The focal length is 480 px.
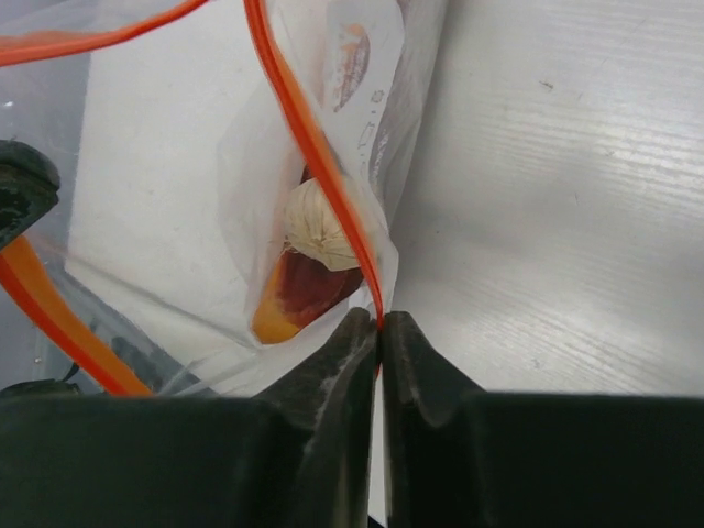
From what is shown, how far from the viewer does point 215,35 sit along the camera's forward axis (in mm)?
425

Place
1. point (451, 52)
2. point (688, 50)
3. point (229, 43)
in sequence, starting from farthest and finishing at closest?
point (229, 43) > point (451, 52) > point (688, 50)

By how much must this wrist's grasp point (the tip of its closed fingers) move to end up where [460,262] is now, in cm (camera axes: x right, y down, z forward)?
(5.7, -1.9, 13.5)

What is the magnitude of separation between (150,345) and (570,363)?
42.6 centimetres

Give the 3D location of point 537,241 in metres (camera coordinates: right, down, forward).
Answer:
(0.103, -0.012, 0.256)

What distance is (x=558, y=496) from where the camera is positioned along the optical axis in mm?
28

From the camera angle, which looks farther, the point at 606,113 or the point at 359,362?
the point at 606,113

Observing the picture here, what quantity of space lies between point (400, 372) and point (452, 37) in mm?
250

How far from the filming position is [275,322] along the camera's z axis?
0.260m

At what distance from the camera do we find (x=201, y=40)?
437 millimetres

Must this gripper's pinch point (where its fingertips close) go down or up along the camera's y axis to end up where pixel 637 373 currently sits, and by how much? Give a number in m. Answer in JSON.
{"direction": "down", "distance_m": 0.037}

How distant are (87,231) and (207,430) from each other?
635 mm

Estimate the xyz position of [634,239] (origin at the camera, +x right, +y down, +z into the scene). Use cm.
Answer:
(14.1, -1.2, 22.6)

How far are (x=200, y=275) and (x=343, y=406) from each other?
1.404ft

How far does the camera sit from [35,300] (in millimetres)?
172

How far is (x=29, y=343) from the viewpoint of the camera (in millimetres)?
680

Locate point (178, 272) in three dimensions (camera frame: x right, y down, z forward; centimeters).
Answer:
(-17.6, 0.8, 50.0)

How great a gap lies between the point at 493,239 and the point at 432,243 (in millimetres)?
39

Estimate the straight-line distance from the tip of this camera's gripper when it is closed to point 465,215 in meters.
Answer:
0.152

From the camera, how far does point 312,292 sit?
0.248 meters

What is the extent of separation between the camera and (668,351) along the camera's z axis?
21.9 cm

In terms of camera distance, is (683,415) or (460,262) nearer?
(683,415)

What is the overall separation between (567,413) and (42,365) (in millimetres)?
750

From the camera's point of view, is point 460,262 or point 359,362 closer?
point 359,362

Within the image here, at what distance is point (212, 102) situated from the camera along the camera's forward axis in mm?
449

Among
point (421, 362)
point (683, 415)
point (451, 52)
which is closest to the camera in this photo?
point (683, 415)

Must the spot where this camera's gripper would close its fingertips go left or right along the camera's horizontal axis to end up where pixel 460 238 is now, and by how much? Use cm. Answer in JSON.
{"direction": "right", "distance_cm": 5.7}
